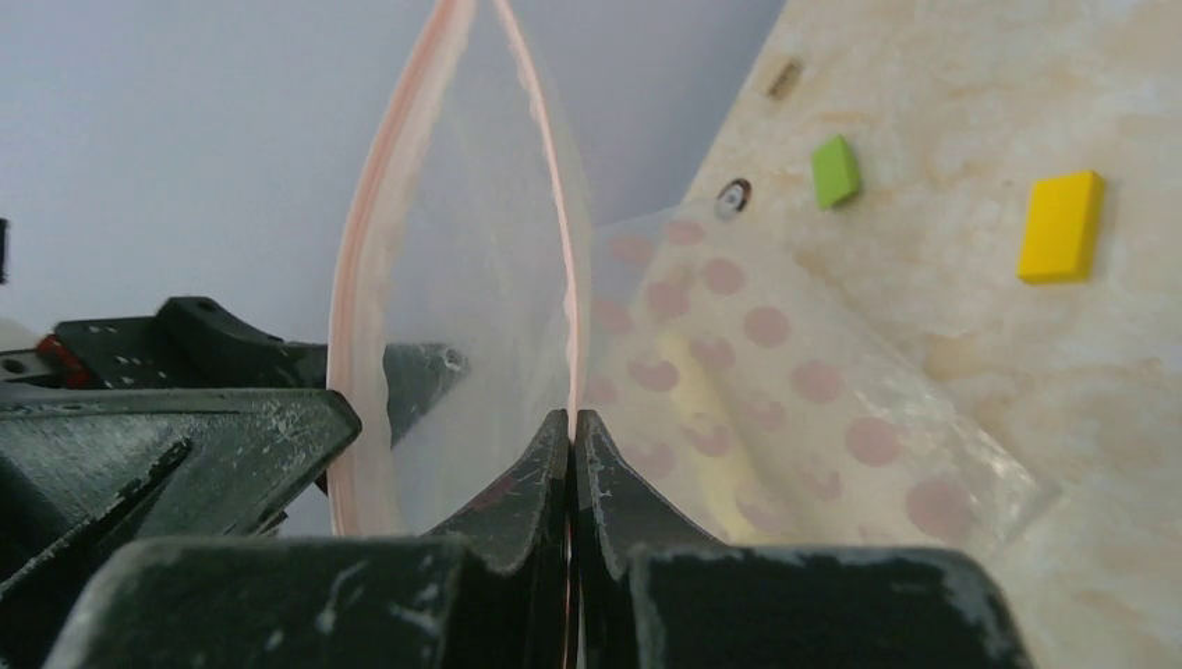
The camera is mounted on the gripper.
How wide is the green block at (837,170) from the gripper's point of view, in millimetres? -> Somewhere near 29 mm.
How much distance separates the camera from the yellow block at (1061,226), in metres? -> It's roughly 0.272 m from the lens.
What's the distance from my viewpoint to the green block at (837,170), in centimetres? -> The depth is 40.0 cm.
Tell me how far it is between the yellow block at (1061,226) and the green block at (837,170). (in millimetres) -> 151 mm or so.
